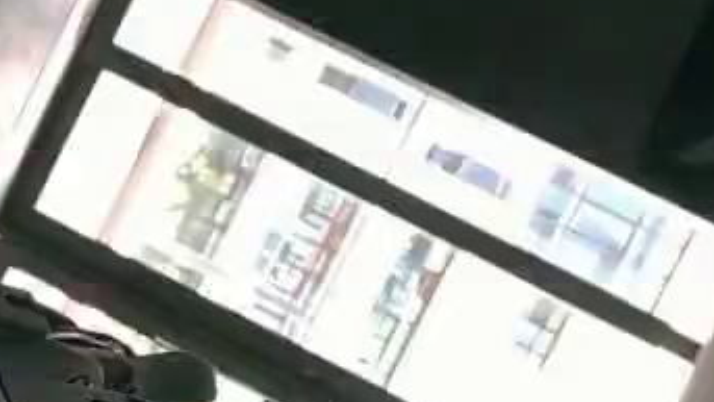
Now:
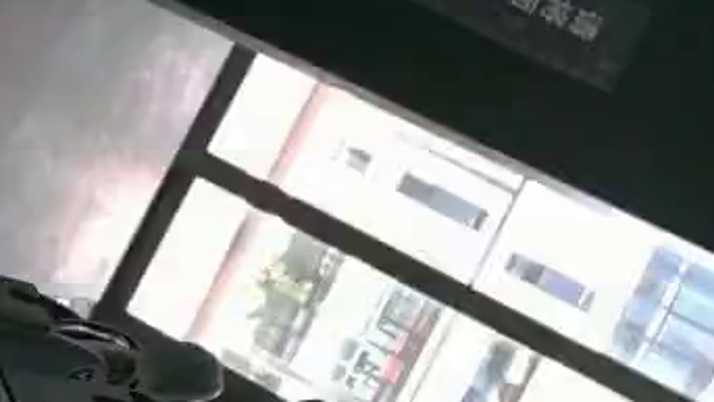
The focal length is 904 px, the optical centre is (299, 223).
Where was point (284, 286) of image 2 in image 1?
[206, 179]
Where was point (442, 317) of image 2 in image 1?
[361, 209]
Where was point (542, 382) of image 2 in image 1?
[458, 270]
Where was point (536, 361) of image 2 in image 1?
[452, 251]
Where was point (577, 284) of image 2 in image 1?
[494, 173]
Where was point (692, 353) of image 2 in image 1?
[602, 238]
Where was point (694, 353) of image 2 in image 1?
[604, 238]
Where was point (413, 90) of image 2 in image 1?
out of view
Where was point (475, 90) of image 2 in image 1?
out of view
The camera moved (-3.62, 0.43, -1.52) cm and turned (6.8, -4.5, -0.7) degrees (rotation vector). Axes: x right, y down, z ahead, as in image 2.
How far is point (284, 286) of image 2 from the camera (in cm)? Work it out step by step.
Same point in image 1: (206, 179)
Lens distortion: small
Corrected for the turn = (206, 179) rotated by (-6.8, 4.5, 0.7) degrees = (277, 286)
Shift in x = 277 - 284 = -7 px, too small to triangulate
Estimated depth: about 267.7 cm
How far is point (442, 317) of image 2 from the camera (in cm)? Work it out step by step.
Same point in image 1: (361, 209)
Lens distortion: small
Corrected for the turn = (361, 209) rotated by (-6.8, 4.5, 0.7) degrees = (433, 318)
Shift in x = 433 - 442 = -9 px, too small to triangulate
Estimated depth: about 259.3 cm
